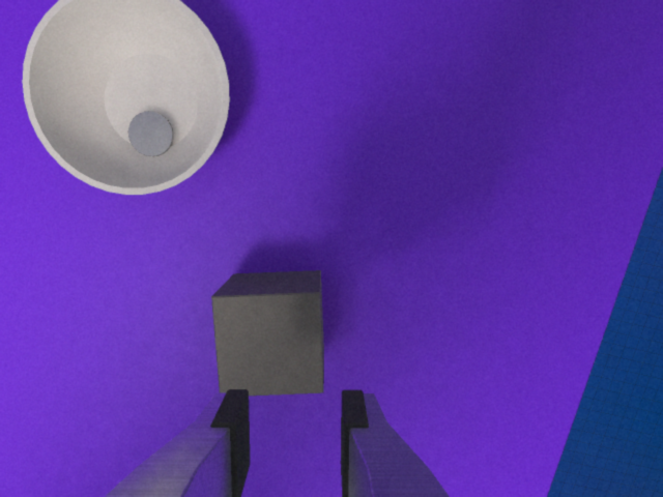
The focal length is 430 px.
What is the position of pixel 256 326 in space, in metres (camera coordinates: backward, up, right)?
(-0.197, -0.036, -0.034)

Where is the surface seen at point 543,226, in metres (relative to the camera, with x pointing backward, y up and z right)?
(-0.242, 0.013, 0.119)

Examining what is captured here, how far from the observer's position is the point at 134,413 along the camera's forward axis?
25.6cm

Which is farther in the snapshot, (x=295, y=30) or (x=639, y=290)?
(x=639, y=290)

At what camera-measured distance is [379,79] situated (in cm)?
22.8

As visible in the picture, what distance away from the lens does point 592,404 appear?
1.18m

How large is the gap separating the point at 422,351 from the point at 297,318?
9.3 centimetres

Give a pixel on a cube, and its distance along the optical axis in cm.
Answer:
(270,333), 19.8 cm

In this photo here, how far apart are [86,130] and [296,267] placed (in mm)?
129

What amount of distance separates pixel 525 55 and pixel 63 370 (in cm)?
31.3

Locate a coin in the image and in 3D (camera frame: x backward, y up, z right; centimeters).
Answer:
(150, 134), at (-22.3, 5.9, -9.4)

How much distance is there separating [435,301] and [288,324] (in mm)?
94

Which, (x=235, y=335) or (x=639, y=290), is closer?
(x=235, y=335)

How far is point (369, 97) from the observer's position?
0.23 m

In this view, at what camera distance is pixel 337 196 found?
23.8 cm

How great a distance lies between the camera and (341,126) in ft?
0.76

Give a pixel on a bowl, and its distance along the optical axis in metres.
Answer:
[119,81], 0.223 metres

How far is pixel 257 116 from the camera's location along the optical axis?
0.756 feet

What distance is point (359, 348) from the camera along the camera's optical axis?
252mm

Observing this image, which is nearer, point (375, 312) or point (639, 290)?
point (375, 312)
